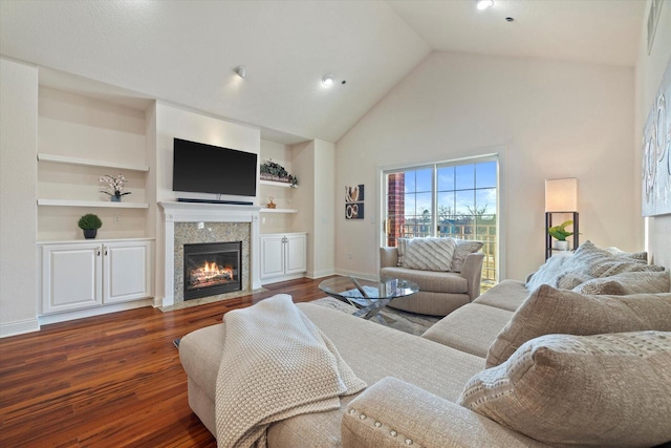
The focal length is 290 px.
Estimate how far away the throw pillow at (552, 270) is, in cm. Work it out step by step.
Opposite edges: (529, 292), (572, 253)
Real size ≈ 45.0 cm
Apparent size = √((572 − 529)² + (292 − 253)²) = 58 px
Distance = focal length × real size ÷ apparent size = 290 × 45.0 ÷ 58 = 225.0 cm
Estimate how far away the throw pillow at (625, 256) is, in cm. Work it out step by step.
Opposite edges: (606, 249), (648, 258)
Real size ≈ 27.7 cm
Apparent size = √((648 − 606)² + (258 − 249)²) = 43 px
Distance = focal length × real size ÷ apparent size = 290 × 27.7 ÷ 43 = 186.8 cm
